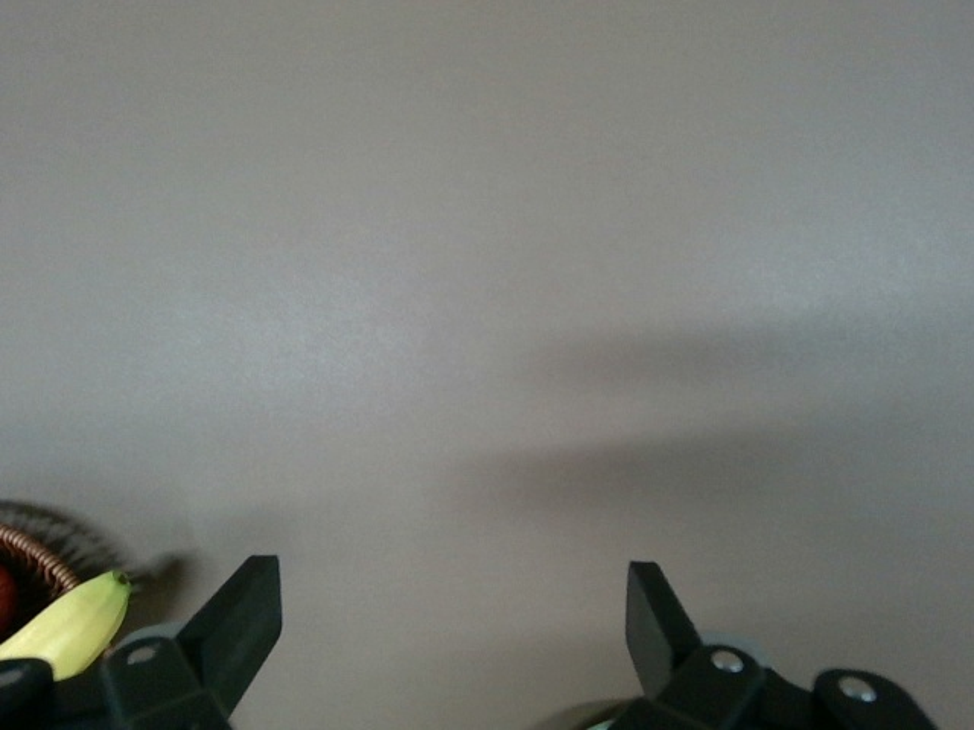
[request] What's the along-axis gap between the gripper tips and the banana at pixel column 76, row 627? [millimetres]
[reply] Close to 135mm.
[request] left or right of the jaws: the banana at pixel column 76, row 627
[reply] From what I can see, left.
